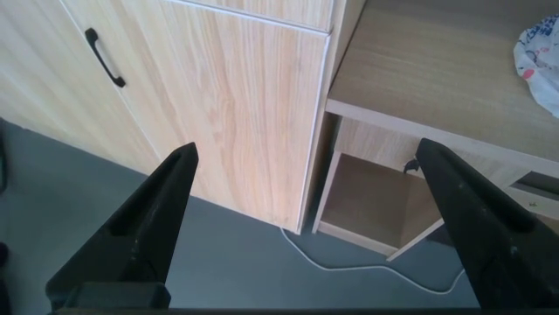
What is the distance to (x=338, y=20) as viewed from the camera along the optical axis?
0.332m

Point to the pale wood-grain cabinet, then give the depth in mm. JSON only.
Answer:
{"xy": [253, 104], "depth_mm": 479}

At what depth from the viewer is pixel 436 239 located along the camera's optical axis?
1.026 metres

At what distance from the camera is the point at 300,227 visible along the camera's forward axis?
0.922 metres

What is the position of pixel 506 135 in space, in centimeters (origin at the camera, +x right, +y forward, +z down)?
(31.2, 39.6, -4.4)

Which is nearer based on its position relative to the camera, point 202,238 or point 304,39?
point 304,39

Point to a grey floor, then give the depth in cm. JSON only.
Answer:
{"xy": [218, 262], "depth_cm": 97.6}

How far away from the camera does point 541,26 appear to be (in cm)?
45.7

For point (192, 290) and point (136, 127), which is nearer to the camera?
point (136, 127)

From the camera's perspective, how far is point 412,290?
0.934m

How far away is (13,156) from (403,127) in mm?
1675

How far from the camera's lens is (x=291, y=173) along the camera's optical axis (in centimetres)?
63.0

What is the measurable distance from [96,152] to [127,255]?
1.183m

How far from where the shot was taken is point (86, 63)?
1.865 feet

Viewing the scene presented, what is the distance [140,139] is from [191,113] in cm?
30.4

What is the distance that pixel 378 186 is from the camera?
0.981m

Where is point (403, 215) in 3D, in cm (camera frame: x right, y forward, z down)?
(39.4, 92.9, 16.0)

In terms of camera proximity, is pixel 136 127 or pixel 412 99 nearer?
pixel 412 99

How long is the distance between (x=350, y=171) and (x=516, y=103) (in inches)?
23.70
